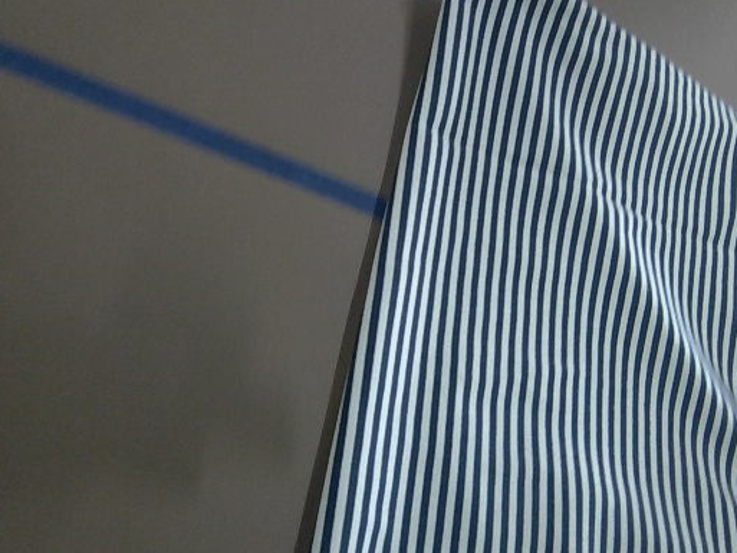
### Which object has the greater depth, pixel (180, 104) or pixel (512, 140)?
Between pixel (180, 104) and pixel (512, 140), the greater distance from the camera belongs to pixel (512, 140).

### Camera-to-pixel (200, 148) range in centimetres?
In camera coordinates, pixel (200, 148) has a depth of 24 cm.

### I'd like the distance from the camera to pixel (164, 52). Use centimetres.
Pixel (164, 52) appears at a camera distance of 24 cm.

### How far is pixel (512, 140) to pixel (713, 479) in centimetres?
The 3D distance between pixel (512, 140) and pixel (713, 479) comes to 17 cm.

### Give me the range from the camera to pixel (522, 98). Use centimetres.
The distance from the camera to pixel (522, 98) is 29 cm.

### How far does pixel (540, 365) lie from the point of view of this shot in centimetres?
The camera sees pixel (540, 365) at a depth of 27 cm.

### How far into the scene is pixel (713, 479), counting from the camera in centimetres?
From where the picture was taken, pixel (713, 479) is about 29 cm away.

